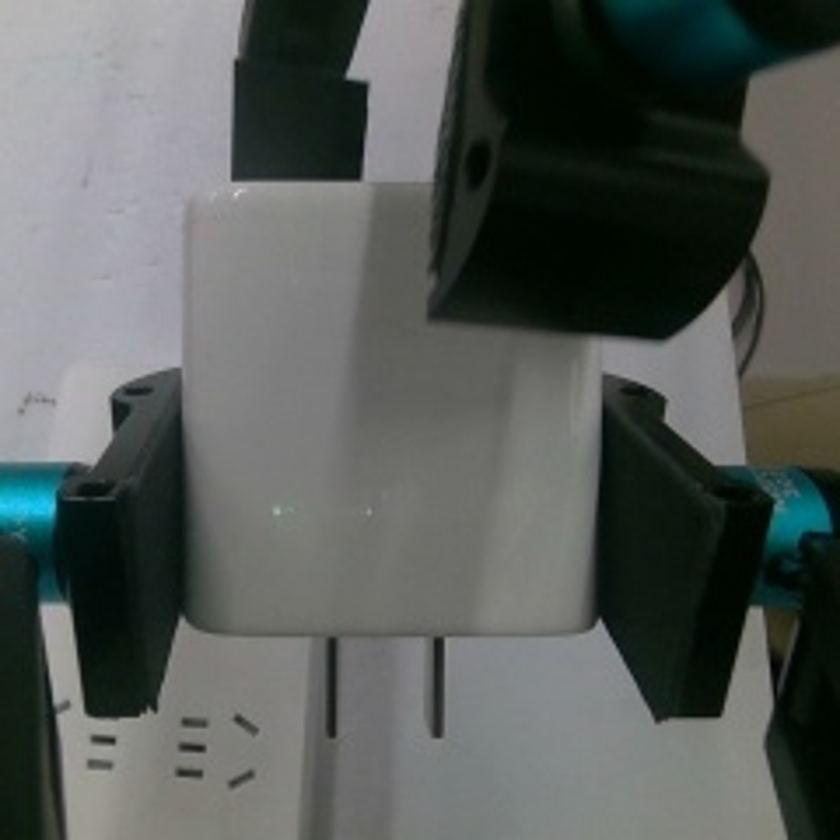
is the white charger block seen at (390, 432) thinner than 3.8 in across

yes

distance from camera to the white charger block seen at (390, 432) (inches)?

3.5

